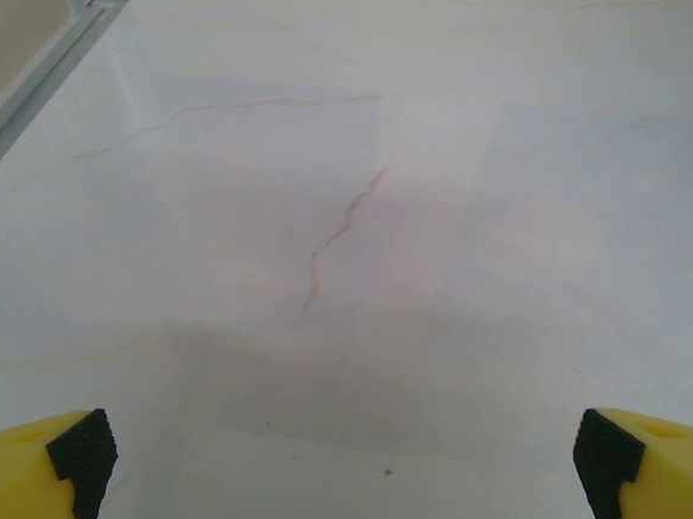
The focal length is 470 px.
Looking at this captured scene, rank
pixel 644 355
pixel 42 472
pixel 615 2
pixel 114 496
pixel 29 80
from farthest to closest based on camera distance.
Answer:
pixel 615 2 → pixel 29 80 → pixel 644 355 → pixel 114 496 → pixel 42 472

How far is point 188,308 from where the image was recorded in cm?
19.7

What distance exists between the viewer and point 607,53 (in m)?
0.318

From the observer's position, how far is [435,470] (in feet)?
0.532

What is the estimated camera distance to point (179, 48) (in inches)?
12.33

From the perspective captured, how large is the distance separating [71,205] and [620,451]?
244 mm

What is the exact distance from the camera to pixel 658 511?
7.2cm

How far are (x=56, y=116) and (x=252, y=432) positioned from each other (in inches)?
8.82

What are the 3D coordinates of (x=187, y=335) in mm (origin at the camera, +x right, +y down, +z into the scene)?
(-65, 31, 190)

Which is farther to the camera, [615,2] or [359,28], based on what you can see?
[615,2]

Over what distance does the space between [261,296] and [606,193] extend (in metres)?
0.179

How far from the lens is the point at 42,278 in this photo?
0.204 m

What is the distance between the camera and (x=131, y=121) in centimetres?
26.8

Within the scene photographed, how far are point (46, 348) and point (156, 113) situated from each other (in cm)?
15.0

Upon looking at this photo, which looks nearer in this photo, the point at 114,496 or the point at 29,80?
the point at 114,496

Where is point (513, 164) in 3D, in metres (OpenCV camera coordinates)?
(0.089, -0.050, 0.252)

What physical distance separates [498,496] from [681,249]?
0.486 feet

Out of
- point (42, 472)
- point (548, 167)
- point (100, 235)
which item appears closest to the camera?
point (42, 472)

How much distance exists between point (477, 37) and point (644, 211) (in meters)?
0.169

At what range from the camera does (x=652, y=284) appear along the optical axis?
0.686 ft

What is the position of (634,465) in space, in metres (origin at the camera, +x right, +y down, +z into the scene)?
(0.047, 0.033, 0.077)

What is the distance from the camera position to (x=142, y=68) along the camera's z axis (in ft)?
0.979

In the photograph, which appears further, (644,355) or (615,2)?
(615,2)
